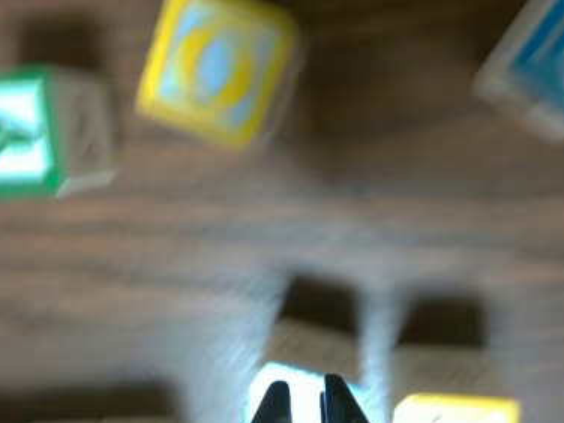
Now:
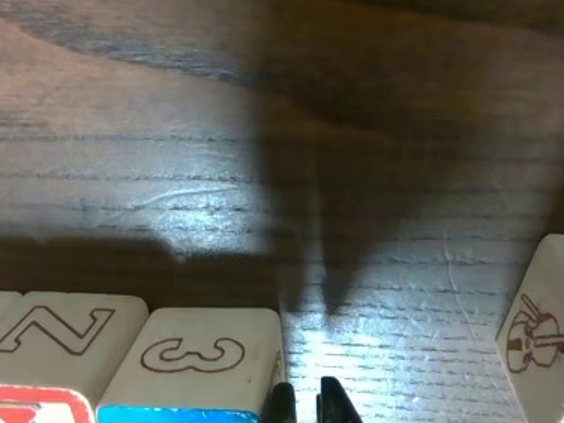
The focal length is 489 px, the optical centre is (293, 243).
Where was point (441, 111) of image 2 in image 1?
[319, 287]
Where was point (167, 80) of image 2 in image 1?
[171, 290]
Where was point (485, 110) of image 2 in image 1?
[342, 283]
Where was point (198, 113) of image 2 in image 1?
[190, 304]
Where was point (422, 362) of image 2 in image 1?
out of view
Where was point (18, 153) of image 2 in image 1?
[94, 338]
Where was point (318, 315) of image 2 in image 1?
hidden
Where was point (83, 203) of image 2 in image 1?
[131, 362]
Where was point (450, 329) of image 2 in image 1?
hidden
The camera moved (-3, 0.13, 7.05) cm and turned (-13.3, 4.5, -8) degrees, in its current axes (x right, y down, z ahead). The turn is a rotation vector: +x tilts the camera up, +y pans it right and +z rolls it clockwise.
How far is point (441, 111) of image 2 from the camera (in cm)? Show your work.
Match in image 1: (319, 287)
Lens distortion: small
Corrected for the turn = (319, 287) rotated by (13.3, -4.5, 8) degrees = (282, 174)
Disparity in x = 282 - 441 = -159 px
Pixels from centre = 282 - 293 = -11 px
Depth = (focal length * move right - pixels from centre * move ahead) / disparity = (489 * (-3) - (-11) * 7.05) / (-159) = (-1467 - (-77.55)) / (-159) = -1389.45 / (-159) = 8.7 cm
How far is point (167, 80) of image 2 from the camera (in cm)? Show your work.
Match in image 1: (171, 290)
Lens distortion: small
Corrected for the turn = (171, 290) rotated by (13.3, -4.5, 8) degrees = (130, 155)
Disparity in y = 155 - 80 = 75 px
Pixels from centre = 155 - 243 = -88 px
Depth = (focal length * move down - pixels from centre * move ahead) / disparity = (489 * 0.13 - (-88) * 7.05) / 75 = (63.57 - (-620.4)) / 75 = 683.97 / 75 = 9.1 cm
